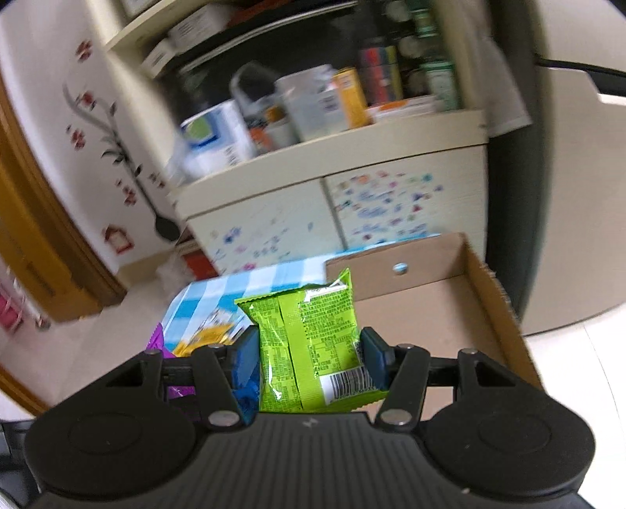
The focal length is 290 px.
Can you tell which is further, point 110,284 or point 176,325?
point 110,284

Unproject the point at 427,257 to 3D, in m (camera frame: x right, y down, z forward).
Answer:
(0.150, 0.002, 0.361)

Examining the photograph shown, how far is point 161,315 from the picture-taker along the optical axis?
1.075 metres

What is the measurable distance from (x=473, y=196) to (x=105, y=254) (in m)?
1.535

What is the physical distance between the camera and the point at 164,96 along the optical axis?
45.8 cm

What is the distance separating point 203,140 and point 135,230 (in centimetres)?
94.1

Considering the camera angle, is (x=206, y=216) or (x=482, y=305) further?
(x=206, y=216)

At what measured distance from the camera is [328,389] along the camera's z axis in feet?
0.376

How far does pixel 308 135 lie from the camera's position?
1.333 feet

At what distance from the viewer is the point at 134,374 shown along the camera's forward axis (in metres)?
0.070

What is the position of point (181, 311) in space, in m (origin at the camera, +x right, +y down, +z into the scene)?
(-0.269, 0.114, 0.547)

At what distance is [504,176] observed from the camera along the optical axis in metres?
0.470

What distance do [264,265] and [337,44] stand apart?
0.425m

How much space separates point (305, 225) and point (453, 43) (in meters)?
0.391

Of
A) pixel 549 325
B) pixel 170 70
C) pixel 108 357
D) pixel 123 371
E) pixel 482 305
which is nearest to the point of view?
pixel 123 371

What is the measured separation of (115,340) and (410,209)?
1291 millimetres

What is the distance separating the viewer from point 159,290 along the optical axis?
122.1 centimetres

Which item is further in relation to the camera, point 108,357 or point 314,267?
point 108,357

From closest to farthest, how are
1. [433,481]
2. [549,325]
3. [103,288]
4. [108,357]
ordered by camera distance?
[433,481] < [549,325] < [108,357] < [103,288]

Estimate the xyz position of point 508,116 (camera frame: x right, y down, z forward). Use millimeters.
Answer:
(308, -221, 348)

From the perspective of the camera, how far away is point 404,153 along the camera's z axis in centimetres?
40.1

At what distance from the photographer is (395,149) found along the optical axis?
1.311 feet

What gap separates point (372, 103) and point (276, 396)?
452mm
